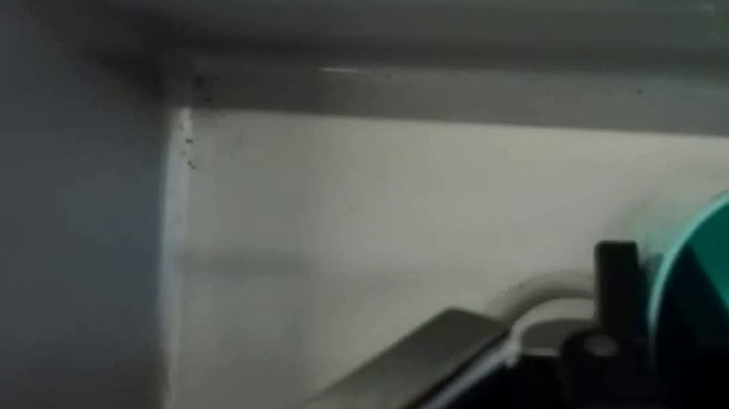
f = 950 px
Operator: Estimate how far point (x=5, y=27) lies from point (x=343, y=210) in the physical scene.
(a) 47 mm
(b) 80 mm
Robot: (b) 80 mm
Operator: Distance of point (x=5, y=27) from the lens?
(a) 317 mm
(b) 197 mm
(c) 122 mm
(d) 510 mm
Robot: (b) 197 mm
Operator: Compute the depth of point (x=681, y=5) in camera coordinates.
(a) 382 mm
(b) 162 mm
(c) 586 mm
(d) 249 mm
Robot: (b) 162 mm
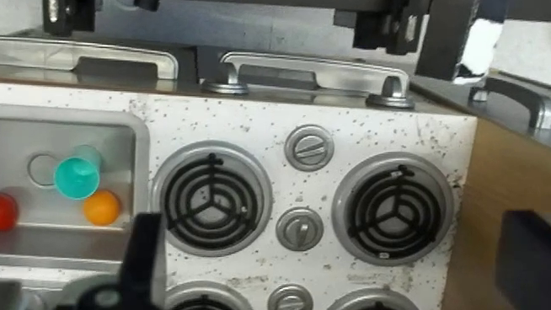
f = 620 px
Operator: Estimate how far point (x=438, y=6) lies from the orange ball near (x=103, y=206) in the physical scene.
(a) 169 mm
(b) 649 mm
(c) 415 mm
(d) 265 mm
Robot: (c) 415 mm
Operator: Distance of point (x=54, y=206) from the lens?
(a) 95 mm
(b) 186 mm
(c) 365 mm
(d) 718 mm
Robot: (d) 718 mm
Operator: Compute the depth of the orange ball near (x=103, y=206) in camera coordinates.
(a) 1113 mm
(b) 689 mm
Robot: (b) 689 mm
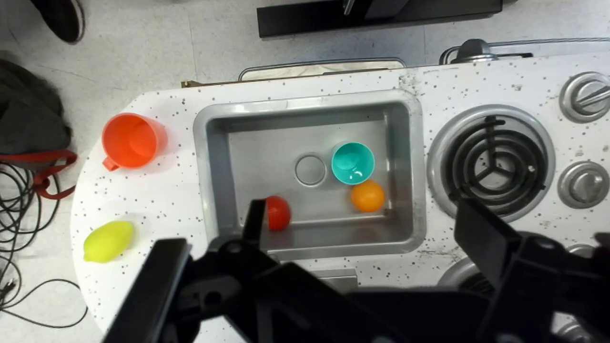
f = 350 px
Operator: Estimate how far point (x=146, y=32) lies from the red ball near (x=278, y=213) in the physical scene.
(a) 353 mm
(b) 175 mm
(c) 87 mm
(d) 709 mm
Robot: (d) 709 mm
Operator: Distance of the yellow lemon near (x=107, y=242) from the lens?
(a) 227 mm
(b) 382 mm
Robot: (b) 382 mm
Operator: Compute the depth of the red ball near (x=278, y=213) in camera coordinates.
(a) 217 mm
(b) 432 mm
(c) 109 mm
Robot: (b) 432 mm
